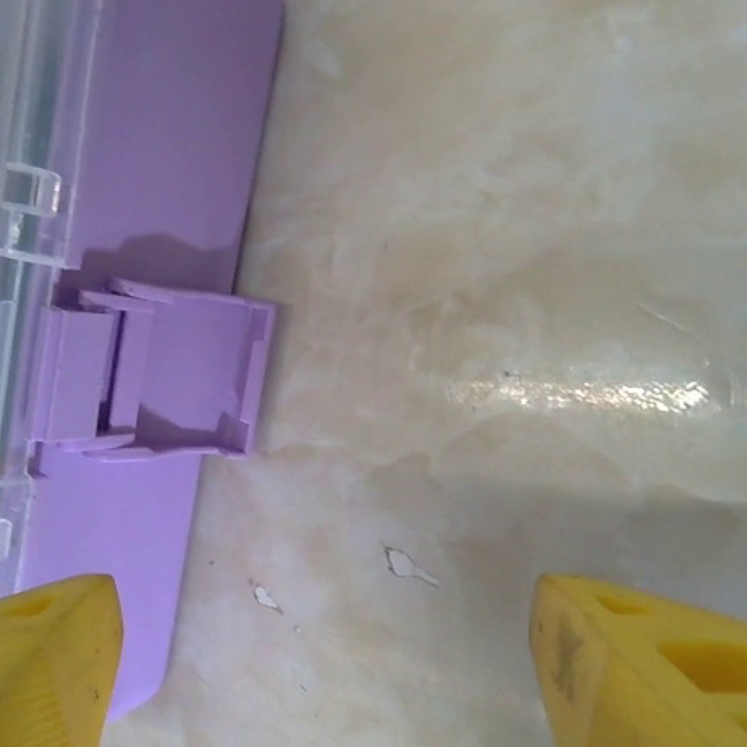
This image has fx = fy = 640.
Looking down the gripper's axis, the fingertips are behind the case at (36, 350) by 2.5 in.
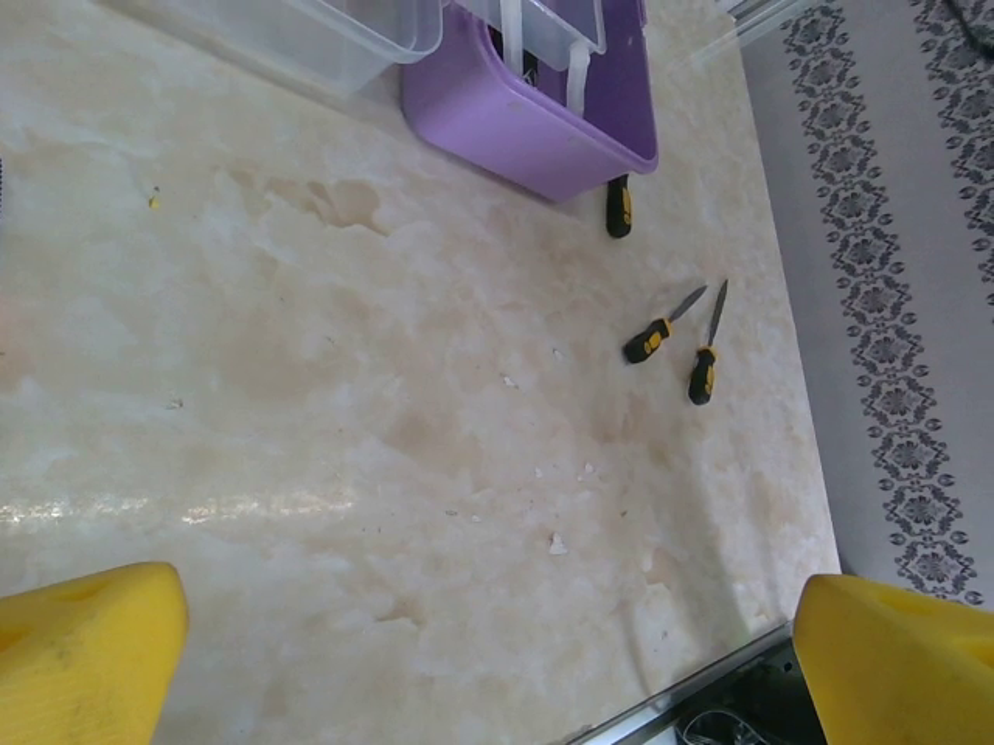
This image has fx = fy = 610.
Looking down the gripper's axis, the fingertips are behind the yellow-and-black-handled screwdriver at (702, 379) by 14.4 in.
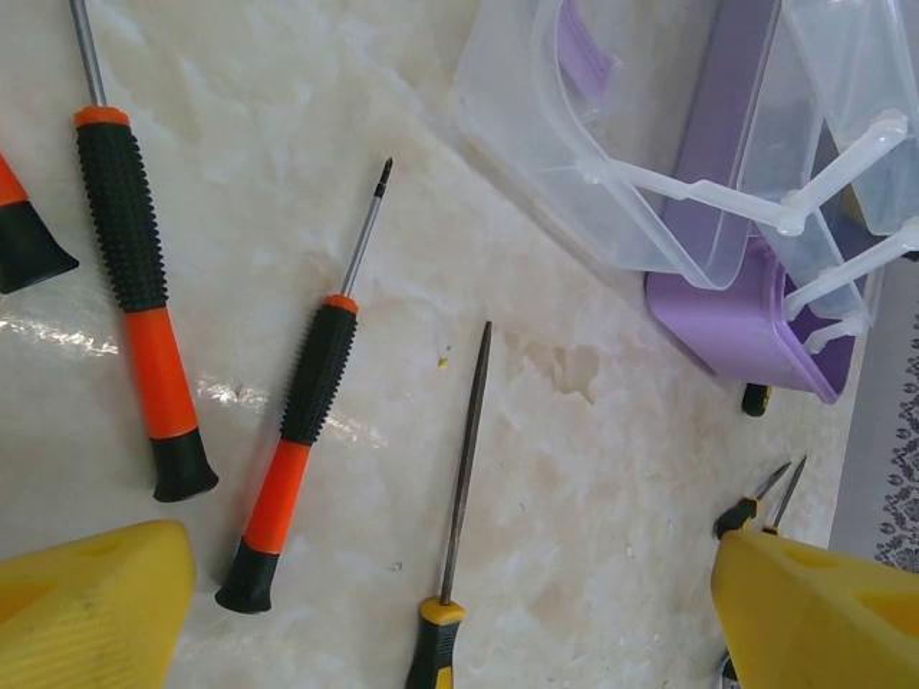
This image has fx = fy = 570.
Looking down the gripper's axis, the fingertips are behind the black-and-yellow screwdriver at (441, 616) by 3.1 in.
